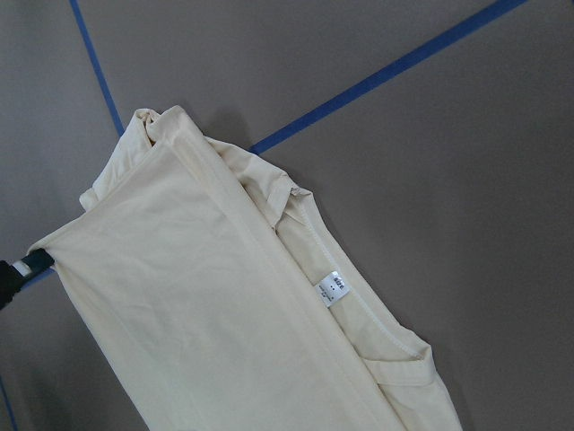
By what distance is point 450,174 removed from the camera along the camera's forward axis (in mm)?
297

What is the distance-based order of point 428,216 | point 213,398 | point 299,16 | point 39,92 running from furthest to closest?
point 39,92, point 213,398, point 299,16, point 428,216

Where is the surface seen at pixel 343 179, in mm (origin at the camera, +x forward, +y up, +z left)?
(333, 28, -45)

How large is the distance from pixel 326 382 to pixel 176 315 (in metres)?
0.164

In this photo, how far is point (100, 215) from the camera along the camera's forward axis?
43.1cm

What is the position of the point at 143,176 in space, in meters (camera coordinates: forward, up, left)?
(0.397, 0.036, 0.138)

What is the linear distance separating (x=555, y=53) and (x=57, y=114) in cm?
50.1

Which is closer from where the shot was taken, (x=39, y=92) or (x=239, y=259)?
(x=239, y=259)

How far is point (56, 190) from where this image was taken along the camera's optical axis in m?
0.507

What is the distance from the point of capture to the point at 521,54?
0.887 feet

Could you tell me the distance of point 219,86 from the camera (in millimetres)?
380

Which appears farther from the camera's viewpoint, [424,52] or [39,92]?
[39,92]

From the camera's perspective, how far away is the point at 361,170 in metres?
0.326

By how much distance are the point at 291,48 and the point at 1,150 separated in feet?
1.459

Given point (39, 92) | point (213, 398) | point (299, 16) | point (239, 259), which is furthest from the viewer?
point (39, 92)

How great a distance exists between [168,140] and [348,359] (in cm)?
24.8

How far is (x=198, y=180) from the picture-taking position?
1.214ft

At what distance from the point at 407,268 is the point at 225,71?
23.3 cm

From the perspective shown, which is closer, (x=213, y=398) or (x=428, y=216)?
(x=428, y=216)

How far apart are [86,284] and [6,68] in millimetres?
314

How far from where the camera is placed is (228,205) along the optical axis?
0.362 m

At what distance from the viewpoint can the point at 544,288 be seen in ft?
0.905

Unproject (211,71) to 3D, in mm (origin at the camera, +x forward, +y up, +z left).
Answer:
(383, 132, 71)
